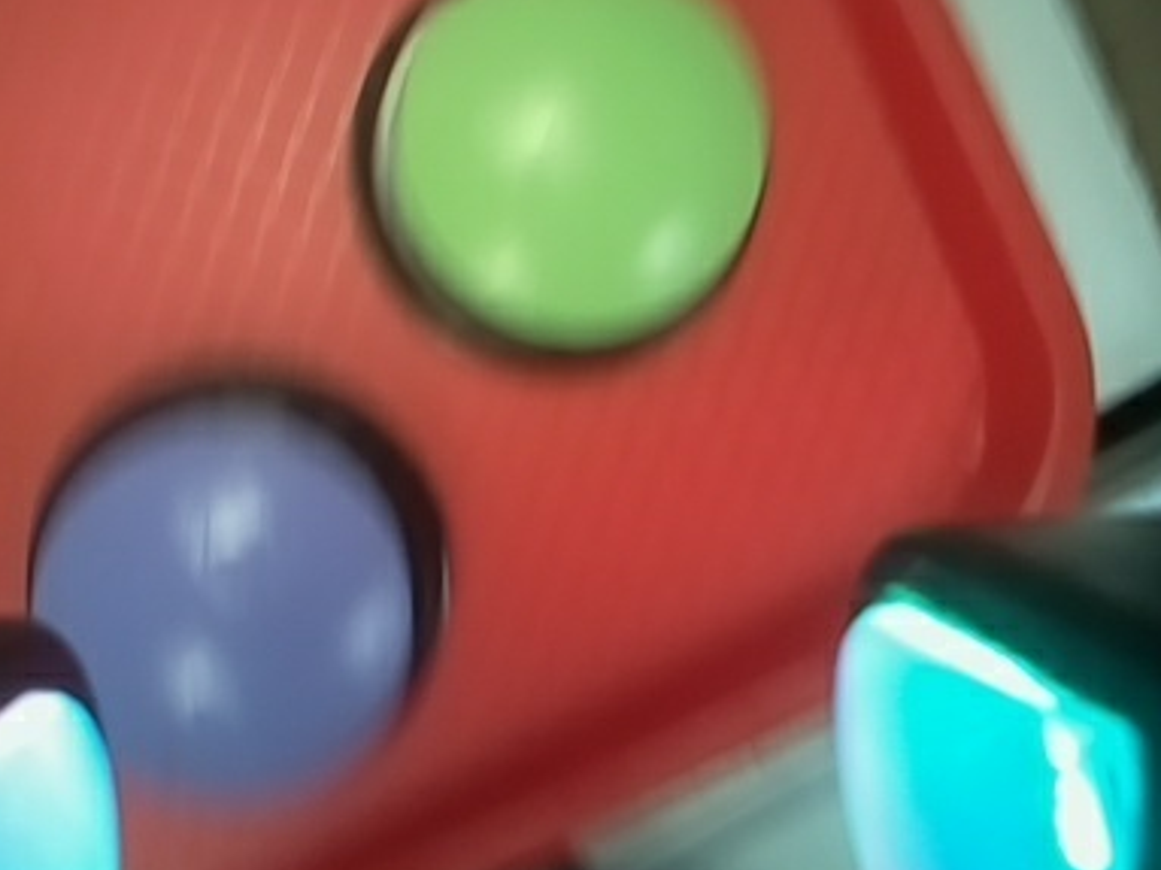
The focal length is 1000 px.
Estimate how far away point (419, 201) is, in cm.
18.3
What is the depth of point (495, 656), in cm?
22.0
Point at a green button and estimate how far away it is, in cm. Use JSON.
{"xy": [571, 165], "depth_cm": 18.5}
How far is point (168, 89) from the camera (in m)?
0.213
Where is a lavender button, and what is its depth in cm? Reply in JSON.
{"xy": [240, 589], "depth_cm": 18.3}
